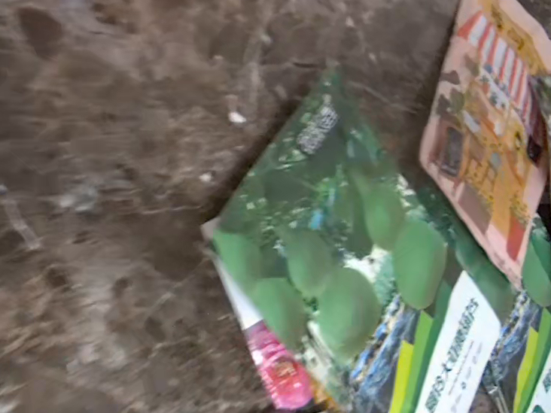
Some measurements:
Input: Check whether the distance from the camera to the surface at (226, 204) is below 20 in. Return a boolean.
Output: true
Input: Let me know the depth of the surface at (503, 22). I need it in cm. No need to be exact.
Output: It's about 38 cm away.
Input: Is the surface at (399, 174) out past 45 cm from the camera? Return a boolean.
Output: false
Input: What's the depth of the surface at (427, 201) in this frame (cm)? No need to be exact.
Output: Maybe 30 cm.
